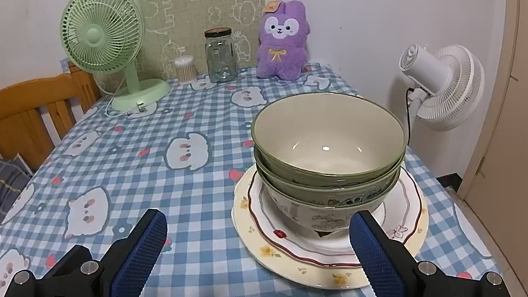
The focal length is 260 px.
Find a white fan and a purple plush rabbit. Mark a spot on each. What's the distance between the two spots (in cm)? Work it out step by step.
White fan: at (447, 77), depth ≈ 61.0 cm
Purple plush rabbit: at (284, 29), depth ≈ 62.8 cm
Gap across the image ≈ 50.3 cm
Depth gap = 62.8 - 61.0 = 1.8 cm
Straight-line distance = √(gap across the image² + depth gap²) = √(50.3² + 1.8²) = 50.3 cm
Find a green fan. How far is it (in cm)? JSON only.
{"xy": [101, 25], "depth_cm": 44.4}
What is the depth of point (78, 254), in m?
0.108
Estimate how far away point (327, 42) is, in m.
0.749
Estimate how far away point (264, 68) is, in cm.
67.0
